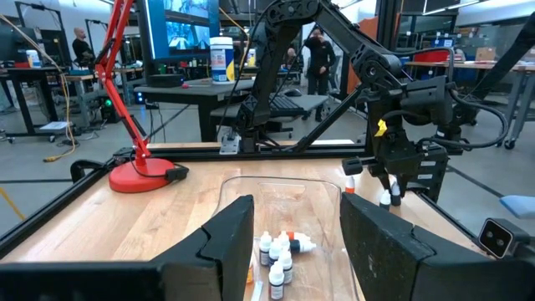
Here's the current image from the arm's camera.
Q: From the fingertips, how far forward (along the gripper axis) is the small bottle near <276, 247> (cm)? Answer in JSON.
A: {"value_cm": 21.5}
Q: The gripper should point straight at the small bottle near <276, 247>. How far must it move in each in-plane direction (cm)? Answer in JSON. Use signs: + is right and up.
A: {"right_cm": -0.2, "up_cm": -19.9}
